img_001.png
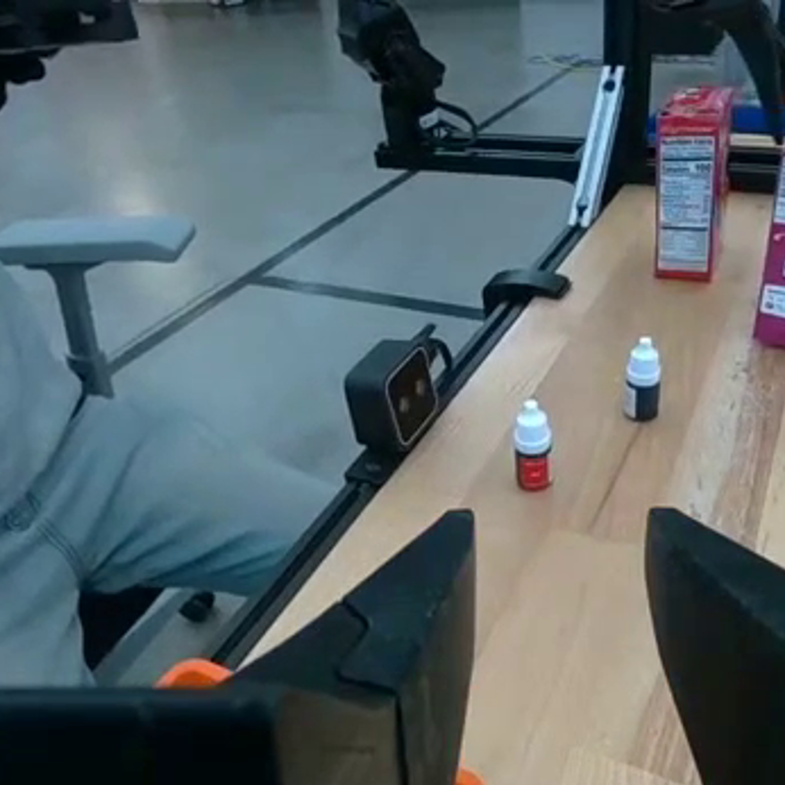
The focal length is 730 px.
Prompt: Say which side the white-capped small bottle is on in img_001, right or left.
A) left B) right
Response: B) right

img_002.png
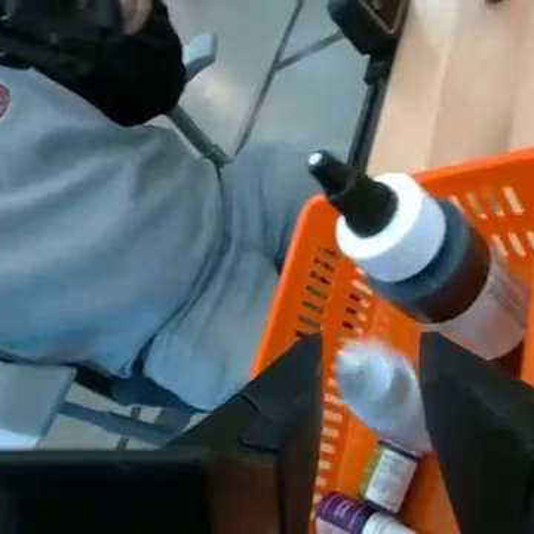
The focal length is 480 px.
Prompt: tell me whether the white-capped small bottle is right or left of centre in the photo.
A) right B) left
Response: A) right

